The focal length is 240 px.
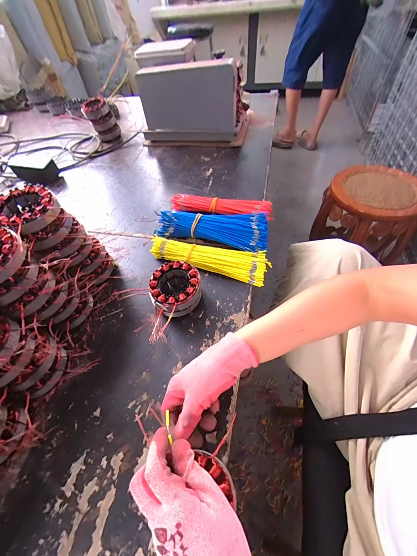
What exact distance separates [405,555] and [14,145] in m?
1.45

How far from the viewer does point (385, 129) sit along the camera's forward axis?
118.6cm

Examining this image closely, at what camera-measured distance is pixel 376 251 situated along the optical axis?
104.1cm

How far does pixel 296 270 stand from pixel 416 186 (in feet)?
2.23

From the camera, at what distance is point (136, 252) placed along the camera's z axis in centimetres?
53.3

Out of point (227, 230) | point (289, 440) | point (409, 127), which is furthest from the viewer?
point (409, 127)

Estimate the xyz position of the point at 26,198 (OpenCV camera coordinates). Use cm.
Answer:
(-28.3, -12.4, 37.1)

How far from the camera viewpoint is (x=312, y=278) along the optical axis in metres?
0.49

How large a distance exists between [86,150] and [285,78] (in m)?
1.28

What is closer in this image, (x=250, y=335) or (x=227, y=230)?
(x=250, y=335)

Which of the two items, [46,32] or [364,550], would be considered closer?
[364,550]

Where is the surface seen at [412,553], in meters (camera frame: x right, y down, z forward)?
(0.223, 0.302, 0.261)

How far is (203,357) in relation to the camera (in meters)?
0.30

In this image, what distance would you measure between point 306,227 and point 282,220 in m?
0.36

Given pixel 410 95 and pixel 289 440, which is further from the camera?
pixel 410 95

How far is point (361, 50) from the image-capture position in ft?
5.74

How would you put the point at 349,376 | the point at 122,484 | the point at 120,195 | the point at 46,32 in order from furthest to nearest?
1. the point at 46,32
2. the point at 120,195
3. the point at 349,376
4. the point at 122,484

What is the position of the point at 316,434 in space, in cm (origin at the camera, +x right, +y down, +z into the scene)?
(19.0, 27.6, 42.1)

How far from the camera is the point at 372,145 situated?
4.218 ft

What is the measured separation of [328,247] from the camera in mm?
511

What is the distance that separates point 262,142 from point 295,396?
84.3cm

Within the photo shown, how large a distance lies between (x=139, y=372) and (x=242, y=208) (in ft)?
1.33

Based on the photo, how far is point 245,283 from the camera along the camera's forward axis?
456 millimetres
